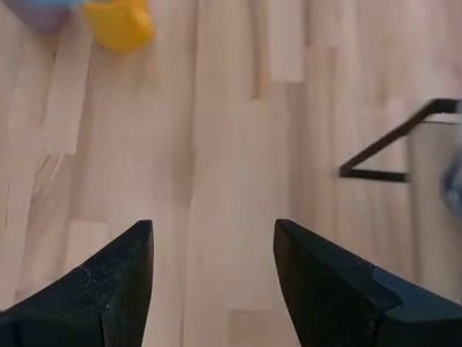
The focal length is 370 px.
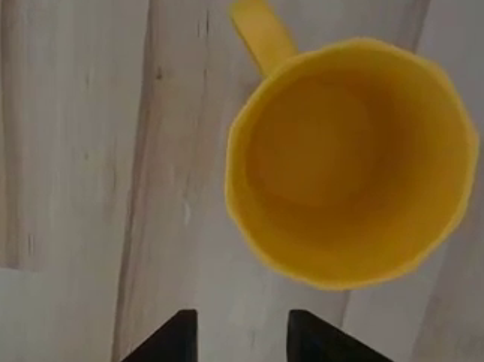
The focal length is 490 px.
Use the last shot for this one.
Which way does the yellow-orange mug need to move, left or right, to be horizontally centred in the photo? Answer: left
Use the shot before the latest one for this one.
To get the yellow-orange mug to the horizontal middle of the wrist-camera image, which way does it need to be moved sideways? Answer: right
